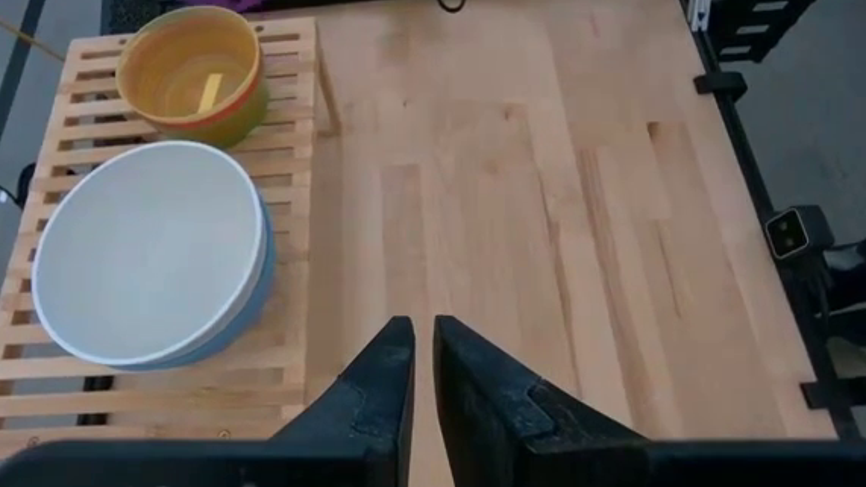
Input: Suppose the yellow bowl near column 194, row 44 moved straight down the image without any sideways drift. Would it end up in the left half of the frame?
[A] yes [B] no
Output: [A]
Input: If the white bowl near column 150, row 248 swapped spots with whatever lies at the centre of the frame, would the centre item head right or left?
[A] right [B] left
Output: [B]
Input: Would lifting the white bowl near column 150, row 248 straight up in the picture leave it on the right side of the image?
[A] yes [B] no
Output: [B]
